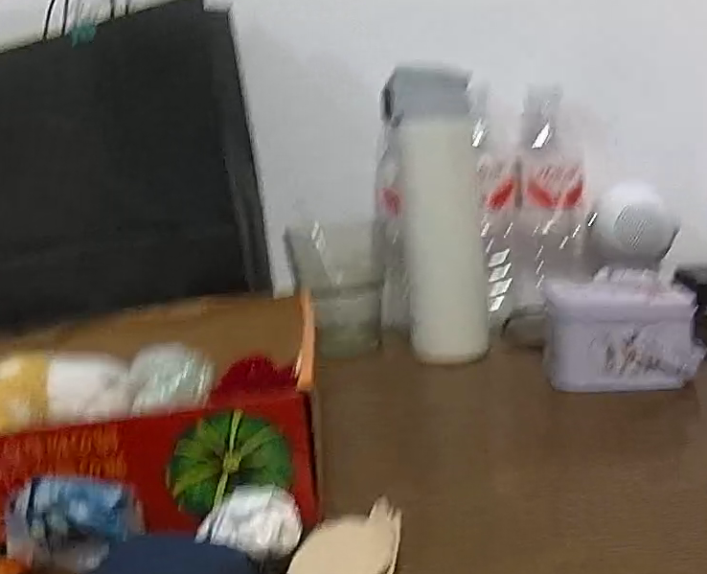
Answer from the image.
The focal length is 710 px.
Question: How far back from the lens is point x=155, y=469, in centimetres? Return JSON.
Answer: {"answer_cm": 30}

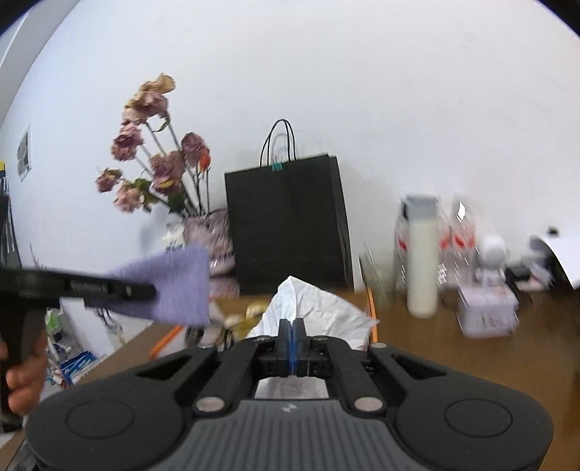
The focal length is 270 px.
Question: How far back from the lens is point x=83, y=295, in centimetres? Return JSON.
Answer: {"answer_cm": 21}

